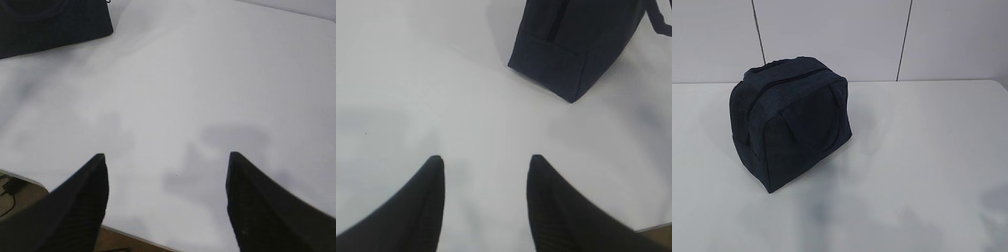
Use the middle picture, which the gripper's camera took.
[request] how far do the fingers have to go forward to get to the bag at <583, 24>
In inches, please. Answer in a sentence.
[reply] Only counting the approach direction, the bag at <583, 24> is forward of the fingertip plane by 10.9 in.
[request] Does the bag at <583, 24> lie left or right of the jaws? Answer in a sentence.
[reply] To center on the bag at <583, 24>, the arm must translate right.
